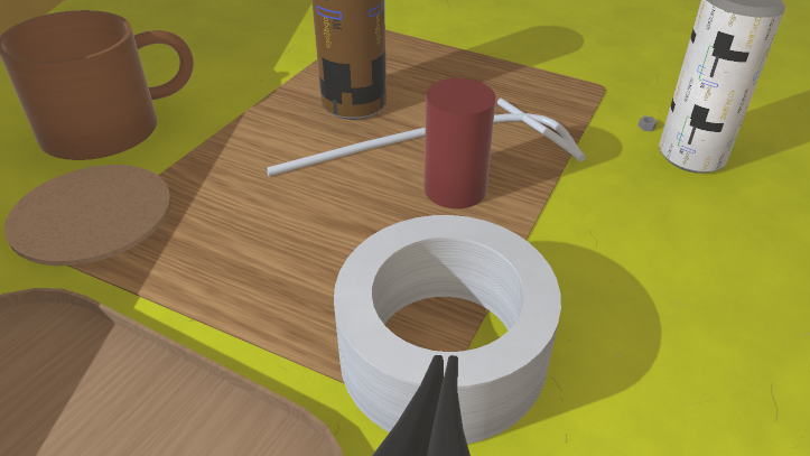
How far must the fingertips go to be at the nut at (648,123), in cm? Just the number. 43.8
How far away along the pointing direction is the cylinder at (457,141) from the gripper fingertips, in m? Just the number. 0.279
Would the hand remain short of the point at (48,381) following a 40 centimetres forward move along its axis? No
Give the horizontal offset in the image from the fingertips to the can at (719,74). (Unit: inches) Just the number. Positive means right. +6.4
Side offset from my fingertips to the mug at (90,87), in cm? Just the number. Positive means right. -26.3
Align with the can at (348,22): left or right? left
